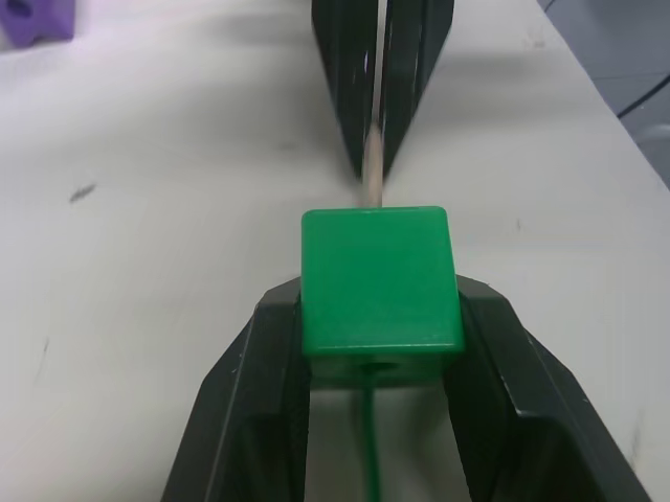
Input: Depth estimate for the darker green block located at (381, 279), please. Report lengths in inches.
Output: 2.9 inches.
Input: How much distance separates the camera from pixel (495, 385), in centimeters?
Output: 6.0 centimeters.
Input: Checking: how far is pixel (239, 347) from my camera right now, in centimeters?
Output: 7.0 centimeters.
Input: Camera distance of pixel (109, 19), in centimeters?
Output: 16.1 centimeters.
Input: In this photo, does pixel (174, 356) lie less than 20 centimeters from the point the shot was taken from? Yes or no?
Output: Yes.
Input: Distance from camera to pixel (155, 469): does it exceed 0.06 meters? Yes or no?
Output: Yes.
